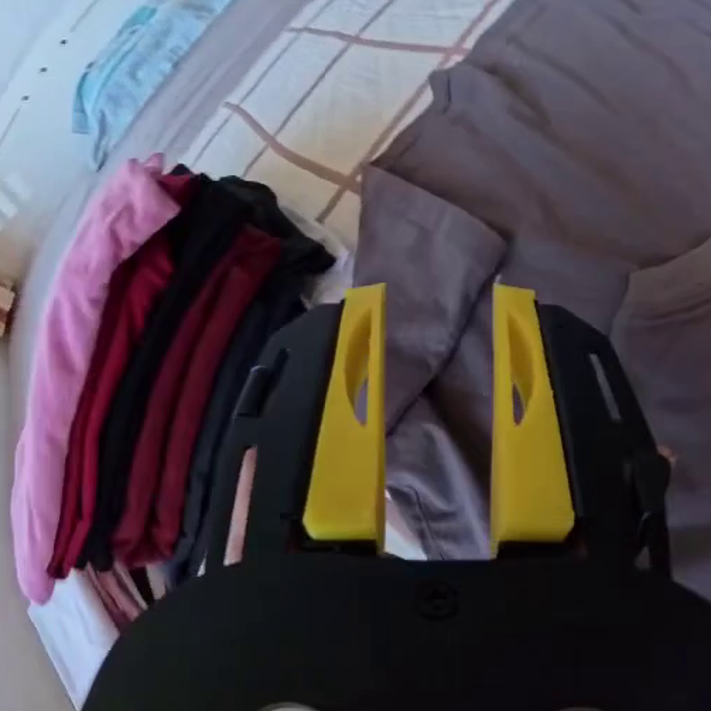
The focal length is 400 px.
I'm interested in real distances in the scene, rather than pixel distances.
the point at (703, 551) to the point at (190, 475) dist: 33.7 centimeters.
Distance (the point at (499, 173), the point at (597, 30)): 19.5 centimeters.
the point at (533, 334) depth (from camera): 9.4 centimeters.
the point at (499, 173) range from camera: 27.1 centimeters.
